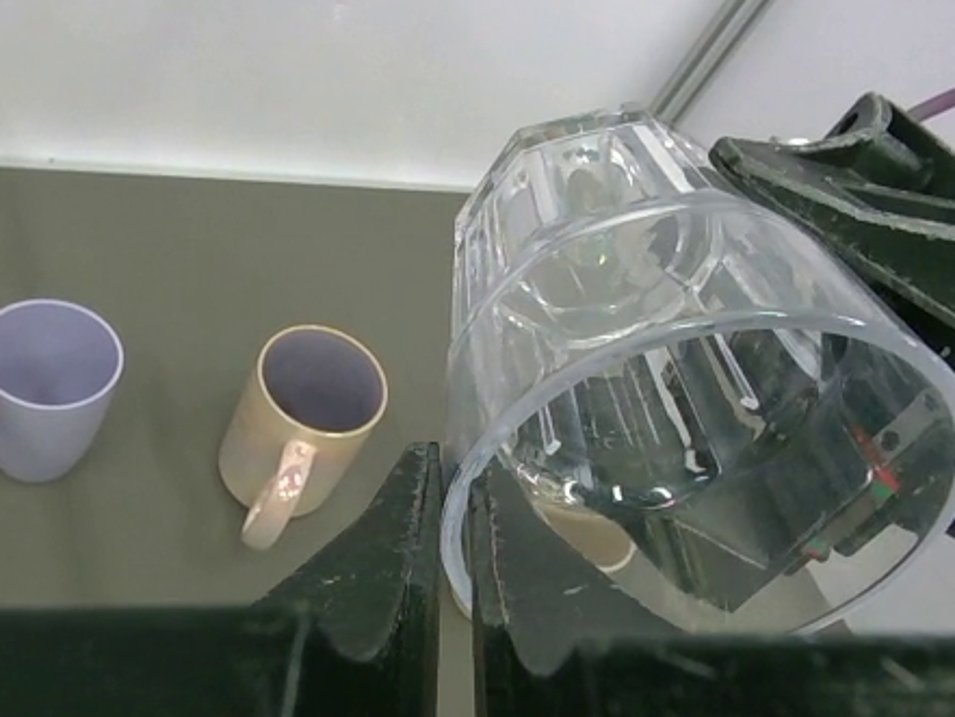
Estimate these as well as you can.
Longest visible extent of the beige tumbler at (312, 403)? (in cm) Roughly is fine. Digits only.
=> 13
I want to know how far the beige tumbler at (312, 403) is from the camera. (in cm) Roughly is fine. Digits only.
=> 60
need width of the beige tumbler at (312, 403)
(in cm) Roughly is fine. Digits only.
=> 8
